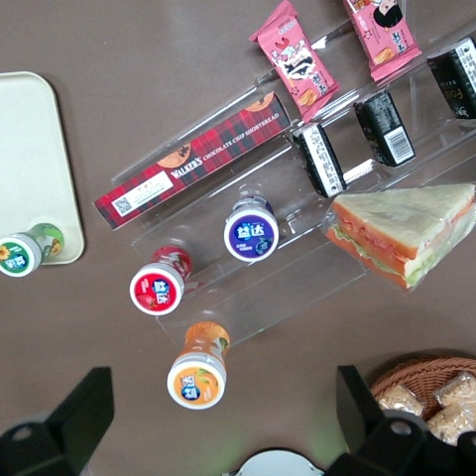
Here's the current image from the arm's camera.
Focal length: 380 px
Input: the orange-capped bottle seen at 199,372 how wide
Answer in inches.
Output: Close to 2.0 in.
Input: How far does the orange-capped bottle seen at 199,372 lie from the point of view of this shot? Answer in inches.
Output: About 14.0 in from the camera.
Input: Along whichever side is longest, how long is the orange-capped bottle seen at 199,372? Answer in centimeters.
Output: I'd put the orange-capped bottle seen at 199,372 at 9.3 cm.
